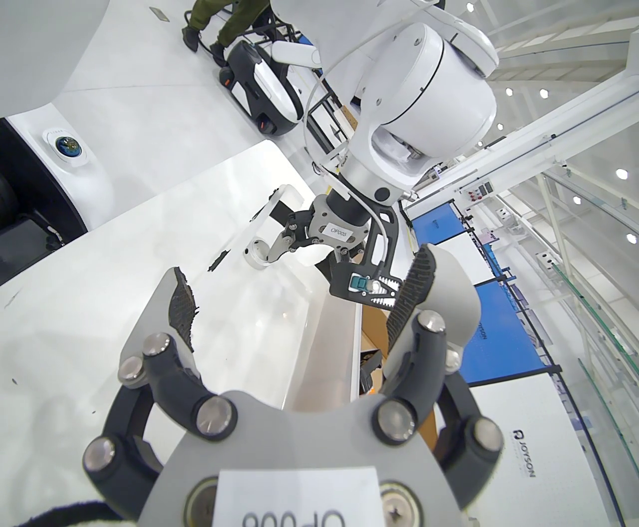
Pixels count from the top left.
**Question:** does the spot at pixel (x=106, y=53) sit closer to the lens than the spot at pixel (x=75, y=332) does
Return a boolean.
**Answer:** false

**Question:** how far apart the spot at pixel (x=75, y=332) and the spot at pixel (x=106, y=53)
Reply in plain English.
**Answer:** Straight-line distance, the spot at pixel (x=75, y=332) to the spot at pixel (x=106, y=53): 163.4 centimeters.

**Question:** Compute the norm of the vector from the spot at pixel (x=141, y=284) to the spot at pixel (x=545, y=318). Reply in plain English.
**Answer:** Straight-line distance, the spot at pixel (x=141, y=284) to the spot at pixel (x=545, y=318): 502.1 centimeters.

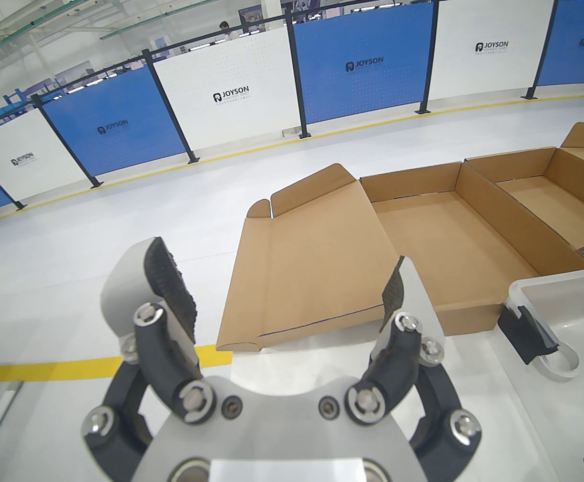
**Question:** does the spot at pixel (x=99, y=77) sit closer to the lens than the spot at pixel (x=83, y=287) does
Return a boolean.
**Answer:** false

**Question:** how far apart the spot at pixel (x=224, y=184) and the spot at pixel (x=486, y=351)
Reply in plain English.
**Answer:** Straight-line distance, the spot at pixel (x=224, y=184) to the spot at pixel (x=486, y=351): 211.0 centimeters.

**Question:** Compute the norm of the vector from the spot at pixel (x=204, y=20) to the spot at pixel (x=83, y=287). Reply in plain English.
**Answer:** Straight-line distance, the spot at pixel (x=204, y=20) to the spot at pixel (x=83, y=287): 292.8 centimeters.

